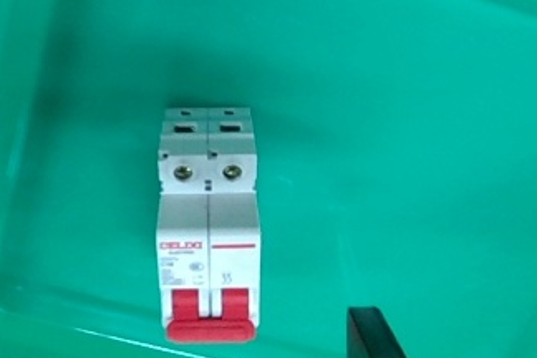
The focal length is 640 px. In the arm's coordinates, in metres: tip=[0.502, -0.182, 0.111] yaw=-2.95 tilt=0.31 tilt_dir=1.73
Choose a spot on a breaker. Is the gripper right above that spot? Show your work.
Breaker: at (209, 244)
Where the gripper would land: (180, 168)
Error right in the picture ~ 0.011 m
Error up in the picture ~ -0.017 m
Picture right, in the arm's axes = (cos(yaw), sin(yaw)) = (cos(-2.95), sin(-2.95)) = (-0.982, -0.190)
Picture up, in the arm's axes = (-sin(yaw), cos(yaw)) = (0.190, -0.982)
Move = error right * picture right + error up * picture up = 0.011 * (-0.982, -0.190) + (-0.017) * (0.190, -0.982) = (-0.014, 0.015) m
New position = tip + move = (0.502, -0.182) + (-0.014, 0.015) = (0.488, -0.167) m
Distance to move = sqrt((-0.014)**2 + 0.015**2) = 0.021 m
Lined up (within 0.02 m)? 0.021 >= 0.02, so no
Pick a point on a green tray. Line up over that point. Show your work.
Green tray: at (496, 128)
Where the gripper would land: (180, 168)
Error right in the picture ~ 0.133 m
Error up in the picture ~ -0.007 m (measured in the arm's xy plane; from this camera angle, the point appears above the landing spot)
Picture right, in the arm's axes = (cos(yaw), sin(yaw)) = (cos(-2.95), sin(-2.95)) = (-0.982, -0.190)
Picture up, in the arm's axes = (-sin(yaw), cos(yaw)) = (0.190, -0.982)
Move = error right * picture right + error up * picture up = 0.133 * (-0.982, -0.190) + (-0.007) * (0.190, -0.982) = (-0.132, -0.018) m
New position = tip + move = (0.502, -0.182) + (-0.132, -0.018) = (0.370, -0.200) m
Distance to move = sqrt((-0.132)**2 + (-0.018)**2) = 0.133 m
Lined up before the move (within 0.02 m)? 0.133 >= 0.02, so no
